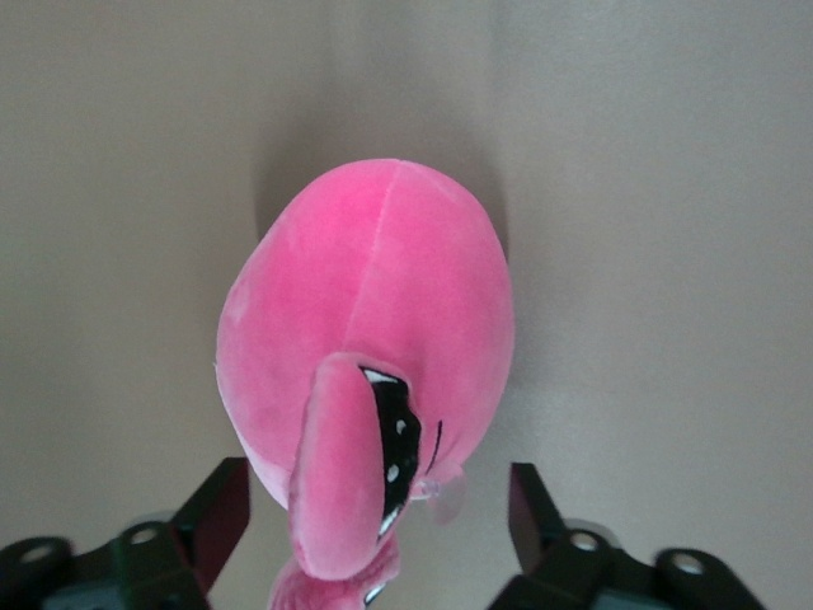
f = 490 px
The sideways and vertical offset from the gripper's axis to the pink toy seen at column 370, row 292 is 0.4 cm left and 6.7 cm up.
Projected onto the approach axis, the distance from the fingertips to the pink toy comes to 2.2 cm.
